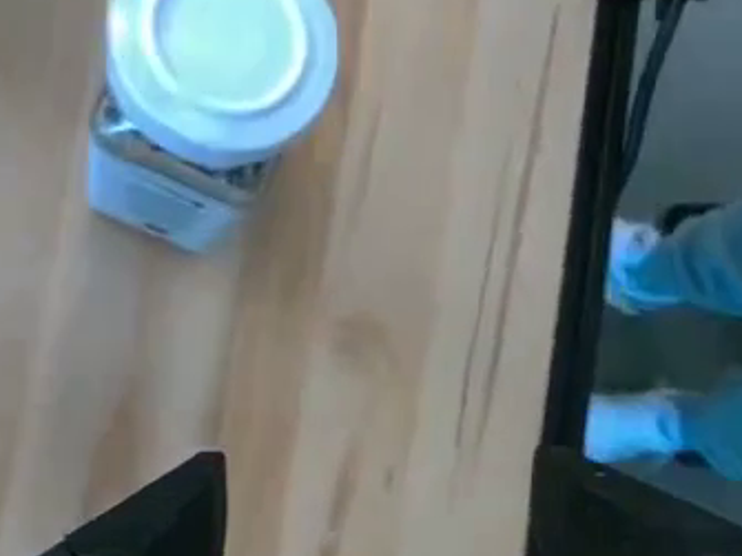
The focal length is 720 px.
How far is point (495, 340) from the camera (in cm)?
27.4
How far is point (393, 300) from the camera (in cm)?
26.2
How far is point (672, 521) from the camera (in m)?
0.077
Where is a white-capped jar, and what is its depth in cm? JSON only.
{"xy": [220, 27], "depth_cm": 13.8}
